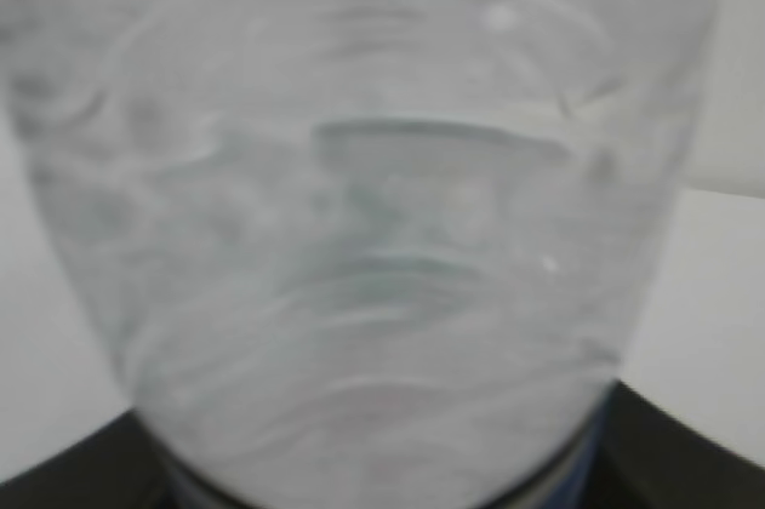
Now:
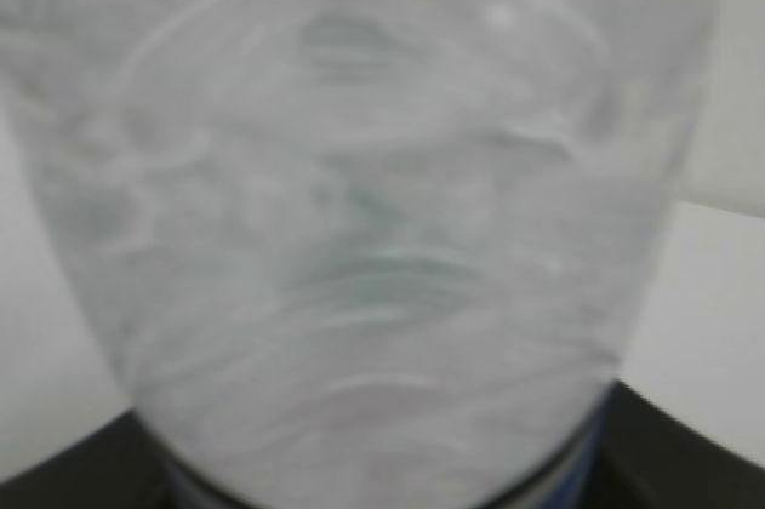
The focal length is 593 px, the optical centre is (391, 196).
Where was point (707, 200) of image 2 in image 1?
[693, 182]
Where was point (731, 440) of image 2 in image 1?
[739, 429]
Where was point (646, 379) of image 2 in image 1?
[643, 371]
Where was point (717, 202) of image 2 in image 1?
[703, 184]
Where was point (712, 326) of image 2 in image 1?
[708, 310]
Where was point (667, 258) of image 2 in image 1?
[656, 244]
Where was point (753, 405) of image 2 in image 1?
[759, 390]
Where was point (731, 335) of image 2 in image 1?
[729, 317]
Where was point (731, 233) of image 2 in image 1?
[720, 213]
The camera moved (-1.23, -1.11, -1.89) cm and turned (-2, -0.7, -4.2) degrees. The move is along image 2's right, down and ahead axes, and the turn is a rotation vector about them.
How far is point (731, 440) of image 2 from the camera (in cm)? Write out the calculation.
Same point in image 1: (739, 429)
Lens distortion: small
With the camera's turn undone = (739, 429) rotated by (2, 0.7, 4.2) degrees = (727, 432)
Disparity in y = 432 - 440 = -8 px, too small to triangulate
Depth by eye ≈ 25.8 cm
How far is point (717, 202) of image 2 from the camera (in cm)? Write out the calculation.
Same point in image 1: (703, 184)
Lens distortion: small
With the camera's turn undone = (703, 184) rotated by (2, 0.7, 4.2) degrees = (713, 186)
Disparity in y = 186 - 202 = -16 px
Pixels from centre = 186 - 196 = -10 px
Depth = (focal length · move down - pixels from centre · move ahead) / disparity = (593 · (-1.11) - (-10) · (-1.89)) / (-16) = (-658.23 - 18.9) / (-16) = -677.13 / (-16) = 42.3 cm
